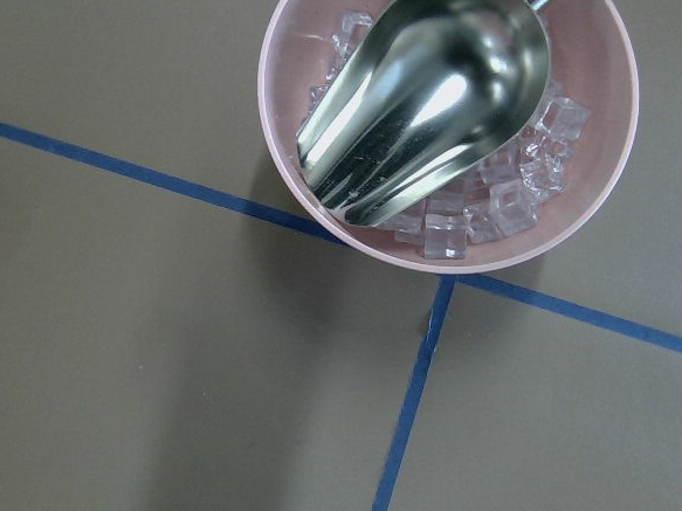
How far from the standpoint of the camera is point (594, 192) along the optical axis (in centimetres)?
28.8

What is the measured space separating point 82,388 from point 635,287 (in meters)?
0.38

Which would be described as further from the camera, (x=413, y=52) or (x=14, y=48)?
(x=14, y=48)

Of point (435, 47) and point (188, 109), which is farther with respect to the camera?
point (188, 109)

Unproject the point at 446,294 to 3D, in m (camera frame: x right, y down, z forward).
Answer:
(0.071, 0.026, 0.368)

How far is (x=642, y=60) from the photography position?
38.9 cm

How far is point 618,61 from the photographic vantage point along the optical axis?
299 mm

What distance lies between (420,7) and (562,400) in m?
0.26

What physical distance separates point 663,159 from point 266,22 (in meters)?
0.30

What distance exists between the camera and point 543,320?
0.37 meters

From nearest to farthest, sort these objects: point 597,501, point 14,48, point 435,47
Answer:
1. point 435,47
2. point 597,501
3. point 14,48

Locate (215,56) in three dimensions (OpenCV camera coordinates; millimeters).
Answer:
(-89, -142, 385)

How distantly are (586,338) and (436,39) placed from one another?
219 millimetres

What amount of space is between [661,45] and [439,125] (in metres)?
0.21

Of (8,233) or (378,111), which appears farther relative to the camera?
(8,233)

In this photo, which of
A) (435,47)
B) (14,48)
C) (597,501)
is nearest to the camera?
(435,47)

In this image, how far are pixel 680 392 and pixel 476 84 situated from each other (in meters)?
0.25

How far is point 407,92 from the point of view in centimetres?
30.2

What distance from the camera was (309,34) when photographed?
0.33 m

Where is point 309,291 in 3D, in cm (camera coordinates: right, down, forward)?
(-2.1, 2.5, 36.7)

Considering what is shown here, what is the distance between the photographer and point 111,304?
14.33 inches

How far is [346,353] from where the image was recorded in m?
0.36

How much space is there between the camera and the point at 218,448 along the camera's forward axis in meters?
0.35
